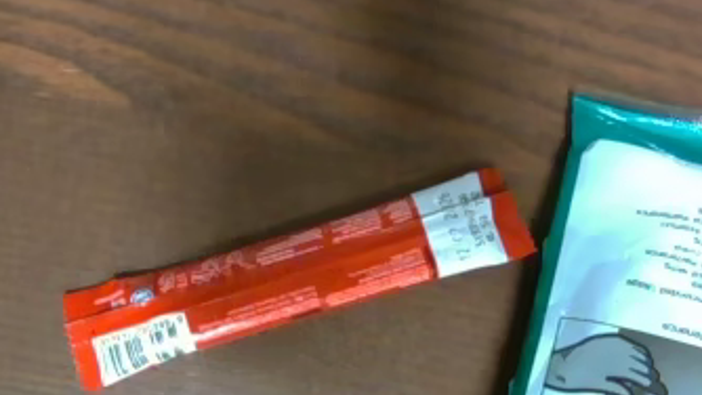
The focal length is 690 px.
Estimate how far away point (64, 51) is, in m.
0.243
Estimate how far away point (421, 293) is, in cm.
23.7
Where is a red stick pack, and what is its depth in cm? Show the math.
Location: (146, 318)
Edge pixels: (69, 345), (515, 206)
Apparent size = sqrt((515 - 69)^2 + (345 - 206)^2) = 467 px
Actual size ≈ 15.8 cm
Depth = focal length * actual size / apparent size = 690 * 15.8 / 467 = 23.3 cm
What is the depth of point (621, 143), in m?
0.226
